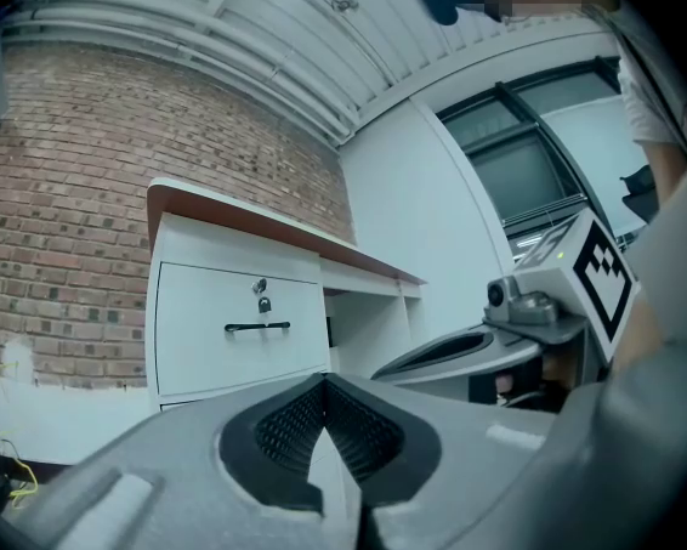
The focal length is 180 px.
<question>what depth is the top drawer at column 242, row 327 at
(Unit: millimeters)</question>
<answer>The top drawer at column 242, row 327 sits 231 millimeters from the camera.</answer>
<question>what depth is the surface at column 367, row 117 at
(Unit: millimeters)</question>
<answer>The surface at column 367, row 117 sits 1735 millimeters from the camera.</answer>
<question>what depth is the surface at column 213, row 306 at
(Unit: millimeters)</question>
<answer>The surface at column 213, row 306 sits 221 millimeters from the camera.</answer>
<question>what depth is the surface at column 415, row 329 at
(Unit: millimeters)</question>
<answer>The surface at column 415, row 329 sits 1007 millimeters from the camera.</answer>
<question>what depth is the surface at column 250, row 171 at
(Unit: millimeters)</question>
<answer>The surface at column 250, row 171 sits 976 millimeters from the camera.</answer>
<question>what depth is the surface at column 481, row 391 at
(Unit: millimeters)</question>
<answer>The surface at column 481, row 391 sits 73 millimeters from the camera.</answer>
